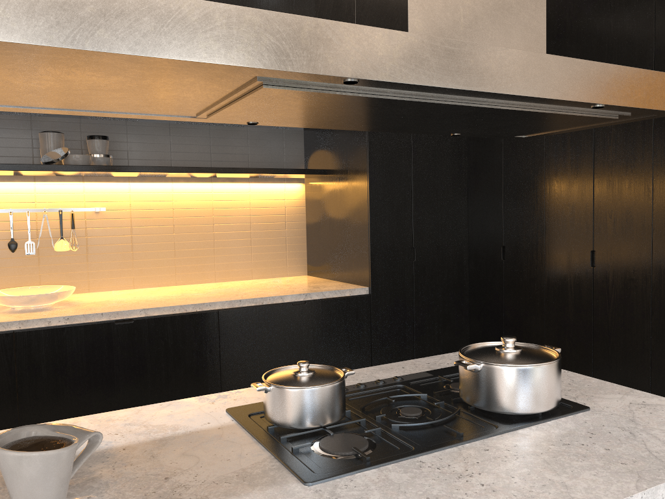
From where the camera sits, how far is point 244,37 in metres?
0.89

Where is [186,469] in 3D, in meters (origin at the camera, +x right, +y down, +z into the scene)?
(-0.30, 0.46, 1.19)

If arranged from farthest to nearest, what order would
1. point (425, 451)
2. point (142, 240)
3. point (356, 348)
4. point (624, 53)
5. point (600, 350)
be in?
point (142, 240)
point (356, 348)
point (600, 350)
point (624, 53)
point (425, 451)

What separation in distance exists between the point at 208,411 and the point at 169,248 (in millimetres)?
2977

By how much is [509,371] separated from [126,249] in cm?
341

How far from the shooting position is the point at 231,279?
4584 mm

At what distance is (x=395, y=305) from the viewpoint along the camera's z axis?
162 inches

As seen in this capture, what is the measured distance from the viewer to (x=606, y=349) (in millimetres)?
3405

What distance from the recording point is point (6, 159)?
12.5 feet

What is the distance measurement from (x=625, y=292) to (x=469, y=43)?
2.68 metres

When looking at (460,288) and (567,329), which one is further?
(460,288)

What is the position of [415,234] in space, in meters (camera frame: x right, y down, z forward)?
(0.60, -0.11, 4.17)

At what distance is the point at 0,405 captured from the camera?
2973 mm

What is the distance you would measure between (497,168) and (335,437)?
3.18 m

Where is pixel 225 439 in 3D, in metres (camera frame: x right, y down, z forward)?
(-0.25, 0.44, 1.35)

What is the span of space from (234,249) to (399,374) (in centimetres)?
294

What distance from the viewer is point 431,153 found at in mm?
4208

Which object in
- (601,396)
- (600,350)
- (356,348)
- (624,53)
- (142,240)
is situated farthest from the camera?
(142,240)

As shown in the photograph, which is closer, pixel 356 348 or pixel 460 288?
pixel 356 348

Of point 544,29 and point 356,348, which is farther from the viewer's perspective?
point 356,348

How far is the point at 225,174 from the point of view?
13.8ft

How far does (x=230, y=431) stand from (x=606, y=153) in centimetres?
285

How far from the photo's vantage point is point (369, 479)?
1129mm
